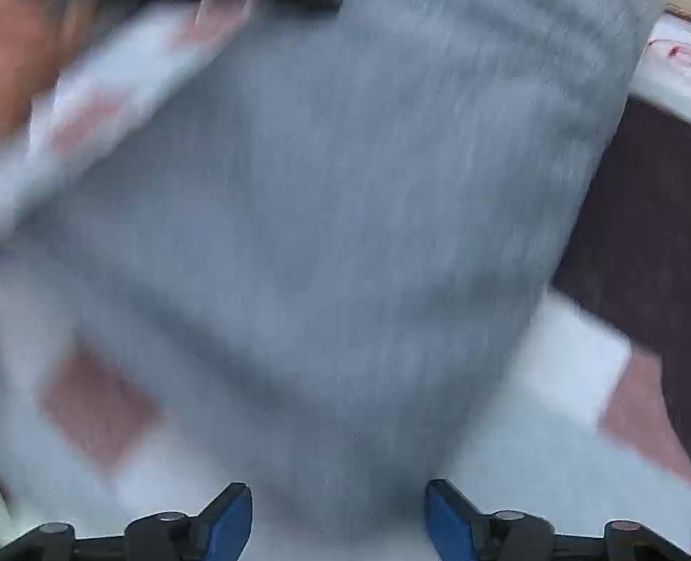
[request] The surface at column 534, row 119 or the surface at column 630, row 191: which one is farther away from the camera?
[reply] The surface at column 630, row 191.
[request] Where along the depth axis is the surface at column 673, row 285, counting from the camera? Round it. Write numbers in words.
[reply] Eighteen centimetres.
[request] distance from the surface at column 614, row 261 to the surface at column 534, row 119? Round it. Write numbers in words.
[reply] Seven centimetres.
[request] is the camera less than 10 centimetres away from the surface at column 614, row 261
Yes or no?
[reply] No.
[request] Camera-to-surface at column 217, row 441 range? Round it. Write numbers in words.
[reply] Sixteen centimetres.
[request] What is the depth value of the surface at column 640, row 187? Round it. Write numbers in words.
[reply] Twenty-one centimetres.
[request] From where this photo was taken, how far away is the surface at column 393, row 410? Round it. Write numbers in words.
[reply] Fifteen centimetres.
